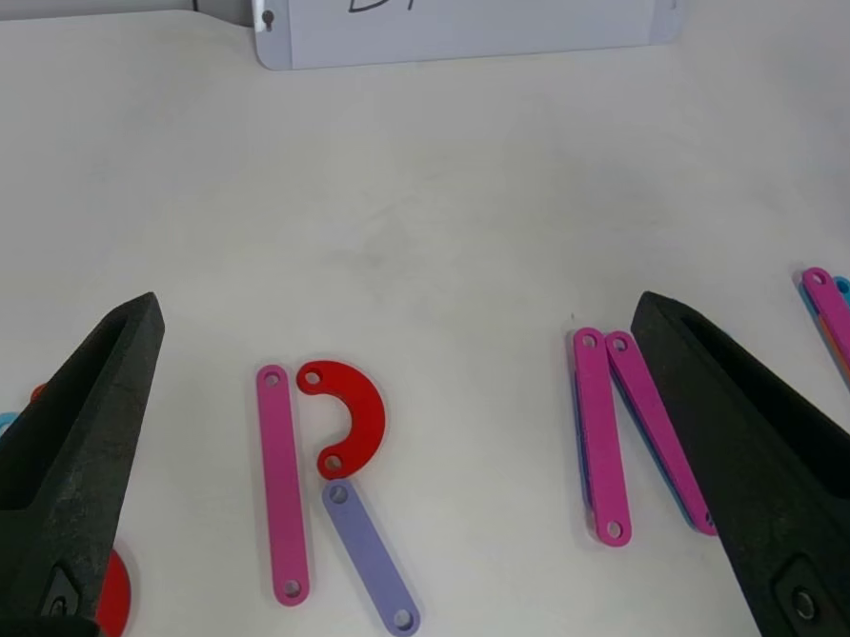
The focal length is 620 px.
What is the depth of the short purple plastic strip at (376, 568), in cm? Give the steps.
Physical size ≈ 8.8 cm
Edges: (331, 481), (410, 635)
Size in the image = √((410 - 331)² + (635 - 481)²) = 173 px
Depth = focal length · physical size / size in the image = 620 · 8.8 / 173 = 31.5 cm
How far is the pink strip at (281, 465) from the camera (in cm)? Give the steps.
Physical size ≈ 12.9 cm
Edges: (273, 364), (292, 605)
Size in the image = √((292 - 273)² + (605 - 364)²) = 242 px
Depth = focal length · physical size / size in the image = 620 · 12.9 / 242 = 33.0 cm
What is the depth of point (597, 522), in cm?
33.9
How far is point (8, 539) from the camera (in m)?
0.070
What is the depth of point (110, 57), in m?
0.445
